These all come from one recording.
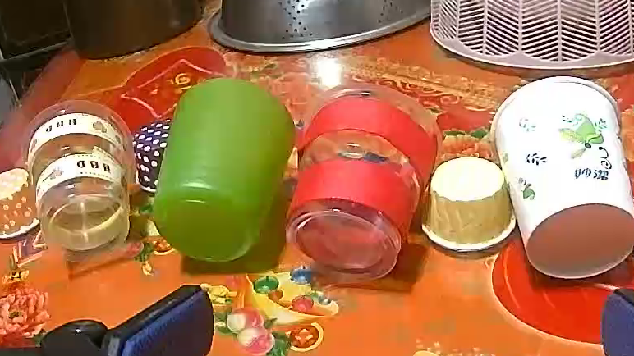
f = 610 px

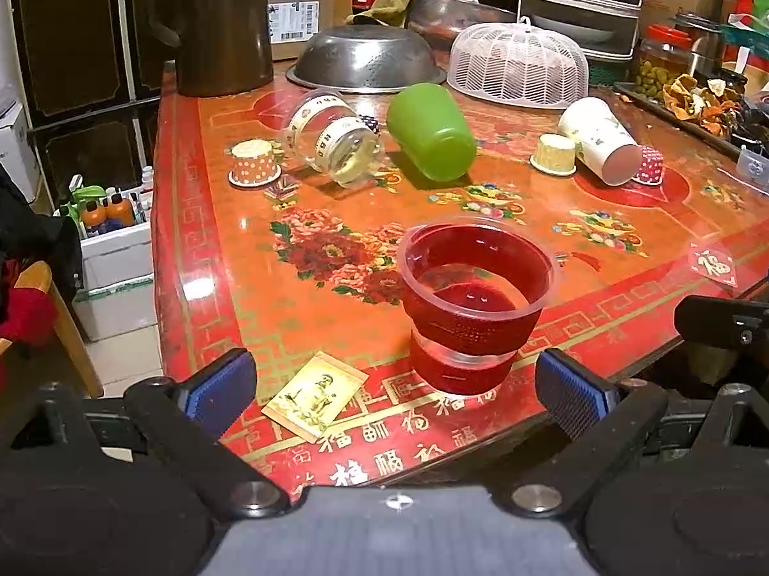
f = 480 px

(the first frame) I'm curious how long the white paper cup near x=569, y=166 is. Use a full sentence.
The real-world length of the white paper cup near x=569, y=166 comes to approximately 100 millimeters.

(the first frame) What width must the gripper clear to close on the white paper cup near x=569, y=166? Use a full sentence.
Measured across, the white paper cup near x=569, y=166 comes to 57 millimeters.

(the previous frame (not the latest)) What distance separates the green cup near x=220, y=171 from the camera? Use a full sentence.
The z-distance from the camera to the green cup near x=220, y=171 is 292 millimeters.

